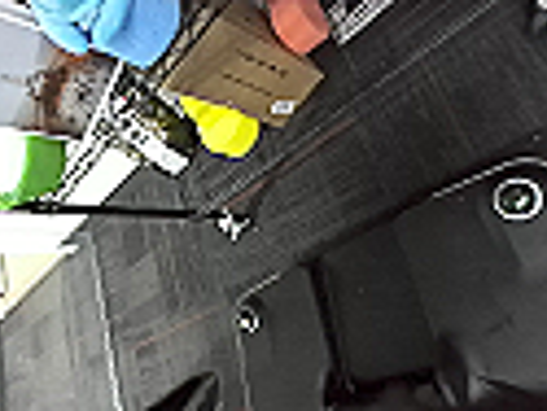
Pixel (496,312) vs pixel (343,128): is the first one farther from the camera?
=> no
Pixel (229,172) vs pixel (369,54): is the first one farther from the camera?
=> yes
Pixel (304,194) vs pixel (203,133): is the first one farther from the camera?
=> yes
Next, the distance between pixel (229,172) and pixel (496,312). I need it in centimetres. Leave out the unit.
=> 90.1
how far is pixel (369,54) from pixel (203,133) in real life
I need it in centimetres. Leave out the unit.
=> 46.5
